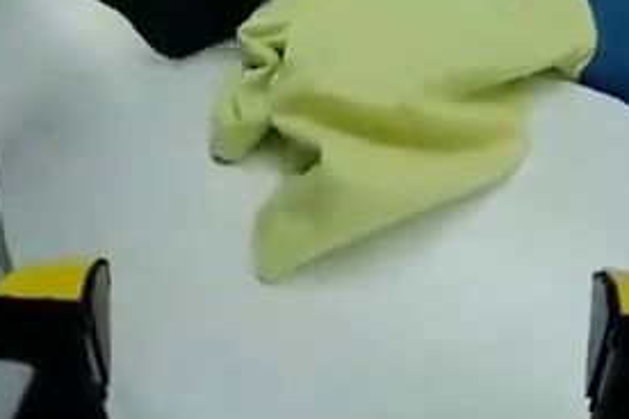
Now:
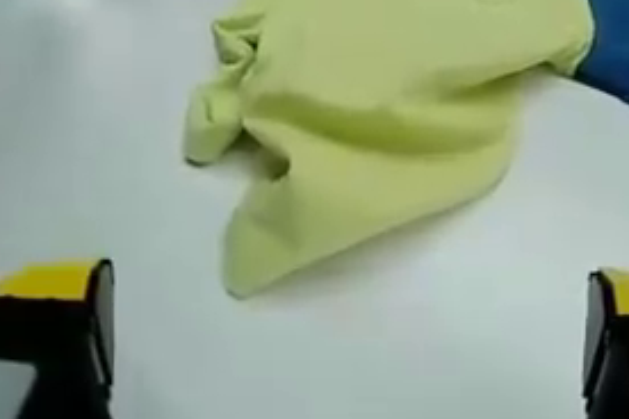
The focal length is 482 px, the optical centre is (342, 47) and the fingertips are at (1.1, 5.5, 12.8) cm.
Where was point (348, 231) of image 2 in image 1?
[371, 217]
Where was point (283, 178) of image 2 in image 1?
[311, 170]
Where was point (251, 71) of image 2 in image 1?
[278, 74]
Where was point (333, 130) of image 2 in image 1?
[356, 127]
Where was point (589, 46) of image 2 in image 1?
[592, 53]
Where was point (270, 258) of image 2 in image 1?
[297, 245]
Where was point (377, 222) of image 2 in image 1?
[398, 208]
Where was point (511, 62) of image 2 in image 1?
[520, 67]
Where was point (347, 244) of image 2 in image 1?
[371, 230]
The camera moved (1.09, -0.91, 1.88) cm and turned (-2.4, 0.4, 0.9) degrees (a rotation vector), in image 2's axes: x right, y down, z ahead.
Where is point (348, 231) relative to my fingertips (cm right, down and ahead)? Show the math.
In image 1: (371, 217)
Lens distortion: small
Corrected for the turn = (371, 217) rotated by (2.4, -0.4, -0.9) degrees = (370, 194)
Disparity in y = 194 − 231 = -37 px
Pixels from centre = 194 − 47 = 147 px
Depth = (focal length × move down − pixels from centre × move ahead) / disparity = (482 × (-0.91) − 147 × 1.88) / (-37) = (-438.62 − 276.36) / (-37) = -714.98 / (-37) = 19.3 cm
Right of the camera ≈ 0.2 cm
Down from the camera ≈ 7.8 cm
From the fingertips = (right, down, depth) − fingertips = (0.2, 7.8, 19.3) − (1.1, 5.5, 12.8) = (-0.9, 2.3, 6.5) cm
Would the fingertips close on that exact spot? no
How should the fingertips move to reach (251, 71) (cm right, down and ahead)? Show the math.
In image 1: (278, 74)
Lens distortion: small
Corrected for the turn = (278, 74) rotated by (2.4, -0.4, -0.9) degrees = (275, 55)
Disparity in x = 275 − 251 = 24 px
Pixels from centre = 275 − 342 = -67 px
Depth = (focal length × move right − pixels from centre × move ahead) / disparity = (482 × 1.09 − (-67) × 1.88) / 24 = (525.38 − (-125.96)) / 24 = 651.34 / 24 = 27.1 cm
Right of the camera = (x − centre x) × depth / focal length = (251 − 342) × 27.1 / 482 = -5.1 cm
Down from the camera = (y − centre y) × depth / focal length = (71 − 47) × 27.1 / 482 = 1.3 cm
From the fingertips = (right, down, depth) − fingertips = (-5.1, 1.3, 27.1) − (1.1, 5.5, 12.8) = (-6.2, -4.2, 14.3) cm
Would the fingertips close on that exact spot? no
